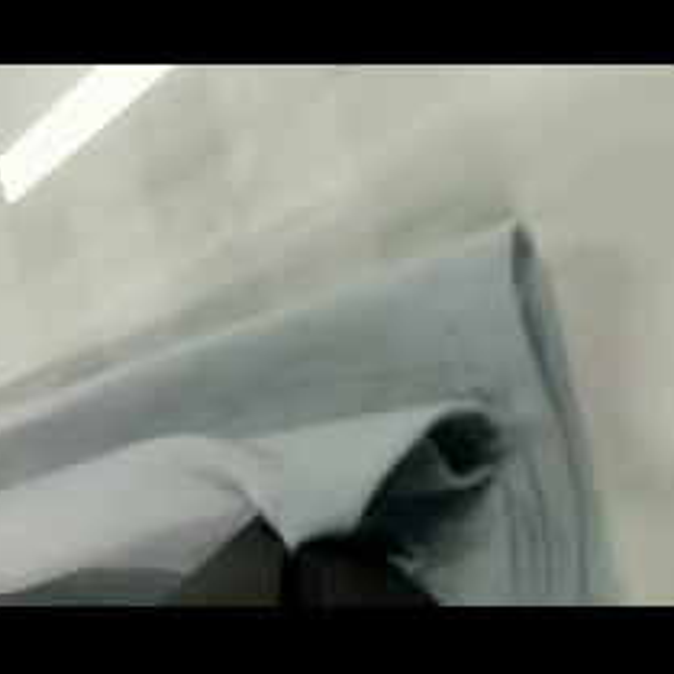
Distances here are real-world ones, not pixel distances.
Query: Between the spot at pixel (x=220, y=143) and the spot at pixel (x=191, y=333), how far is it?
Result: I get 60mm.
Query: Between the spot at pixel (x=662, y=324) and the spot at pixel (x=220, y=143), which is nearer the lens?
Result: The spot at pixel (x=662, y=324) sits closer.
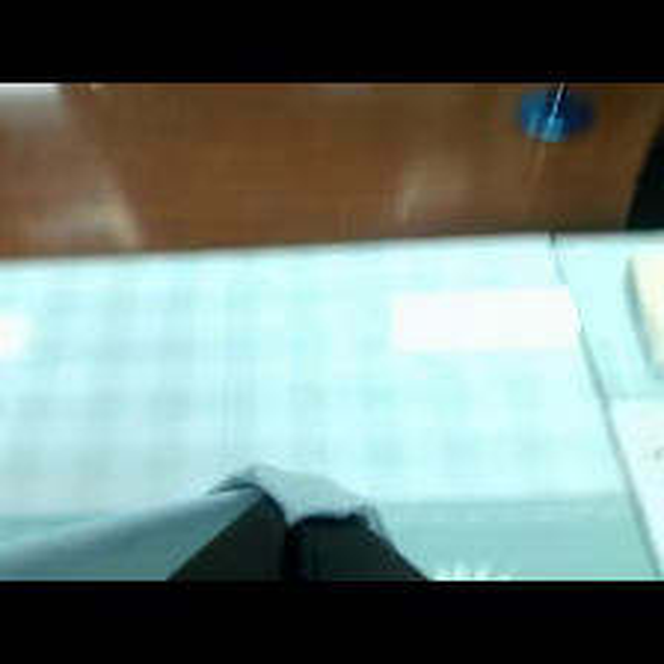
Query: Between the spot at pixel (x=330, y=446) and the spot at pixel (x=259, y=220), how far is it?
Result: I get 965mm.
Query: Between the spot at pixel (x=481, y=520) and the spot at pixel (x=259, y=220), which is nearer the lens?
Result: The spot at pixel (x=481, y=520) sits closer.
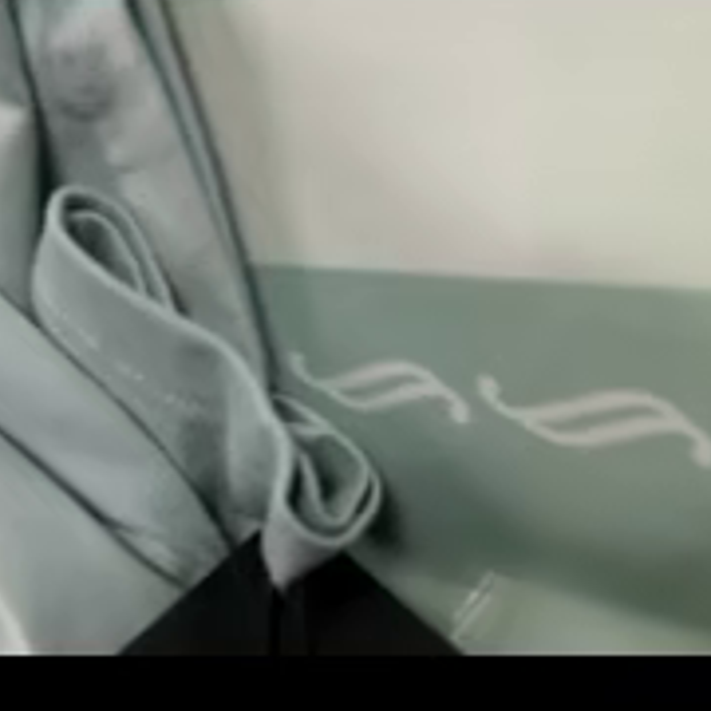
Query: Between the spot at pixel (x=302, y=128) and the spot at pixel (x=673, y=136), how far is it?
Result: I get 48mm.
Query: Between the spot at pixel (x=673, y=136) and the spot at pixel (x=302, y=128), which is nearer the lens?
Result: The spot at pixel (x=673, y=136) sits closer.
